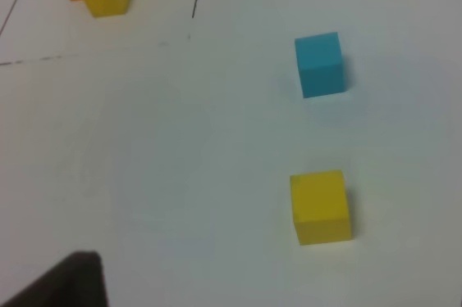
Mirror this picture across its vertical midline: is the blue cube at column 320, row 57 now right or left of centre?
left
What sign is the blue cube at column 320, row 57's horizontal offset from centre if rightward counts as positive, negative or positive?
positive
